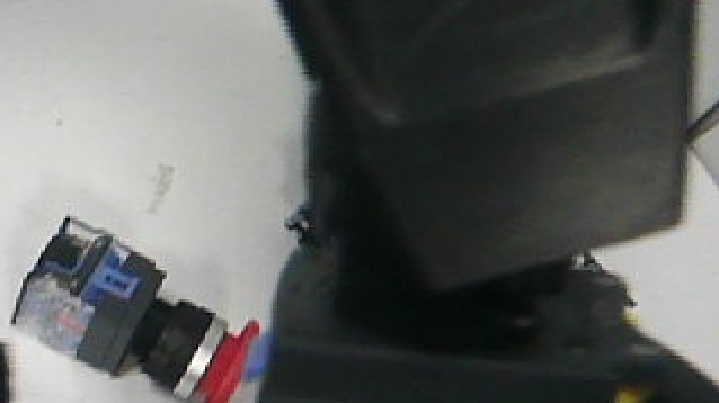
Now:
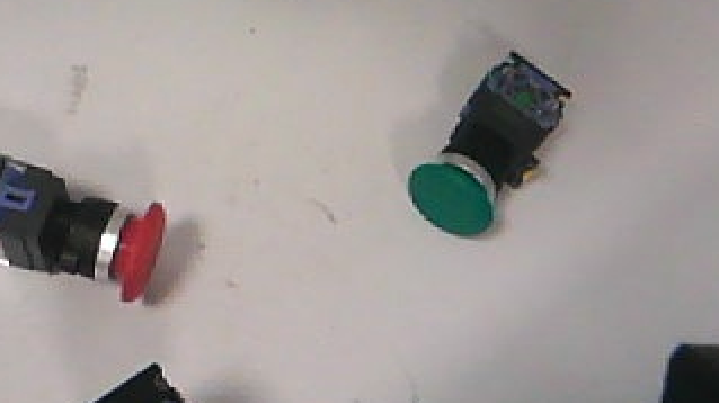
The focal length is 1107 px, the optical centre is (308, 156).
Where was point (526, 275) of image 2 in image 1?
out of view
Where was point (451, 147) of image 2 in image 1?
hidden
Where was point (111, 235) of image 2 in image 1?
[207, 346]
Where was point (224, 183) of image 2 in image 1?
hidden
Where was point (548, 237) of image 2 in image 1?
out of view
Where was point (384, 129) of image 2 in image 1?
hidden
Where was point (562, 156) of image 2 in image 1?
hidden
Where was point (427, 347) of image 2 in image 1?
out of view
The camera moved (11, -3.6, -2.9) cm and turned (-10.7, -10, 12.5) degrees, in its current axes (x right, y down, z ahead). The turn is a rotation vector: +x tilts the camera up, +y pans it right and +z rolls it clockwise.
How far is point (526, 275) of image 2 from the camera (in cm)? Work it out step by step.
Match in image 1: out of view, so can't triangulate
Estimated depth ≈ 47.4 cm
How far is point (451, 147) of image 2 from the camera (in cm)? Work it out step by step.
Match in image 1: hidden, so can't triangulate
Estimated depth ≈ 46.6 cm
